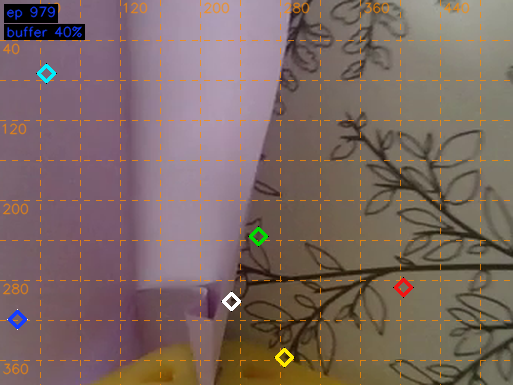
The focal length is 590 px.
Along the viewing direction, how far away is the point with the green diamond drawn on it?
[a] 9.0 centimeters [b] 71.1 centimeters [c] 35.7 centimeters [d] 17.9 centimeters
a
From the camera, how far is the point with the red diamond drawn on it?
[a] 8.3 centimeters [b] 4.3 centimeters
a
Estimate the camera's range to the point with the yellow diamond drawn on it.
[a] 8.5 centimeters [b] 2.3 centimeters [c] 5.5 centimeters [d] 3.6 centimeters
a
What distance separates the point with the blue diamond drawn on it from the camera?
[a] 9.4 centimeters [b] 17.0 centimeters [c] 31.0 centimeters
a
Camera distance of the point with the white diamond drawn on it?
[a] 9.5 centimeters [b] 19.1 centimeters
a
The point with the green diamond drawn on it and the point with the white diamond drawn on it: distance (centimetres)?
1.3 centimeters.
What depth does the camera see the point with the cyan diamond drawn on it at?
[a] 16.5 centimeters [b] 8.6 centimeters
b
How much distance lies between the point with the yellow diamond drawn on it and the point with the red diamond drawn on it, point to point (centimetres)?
1.9 centimeters.
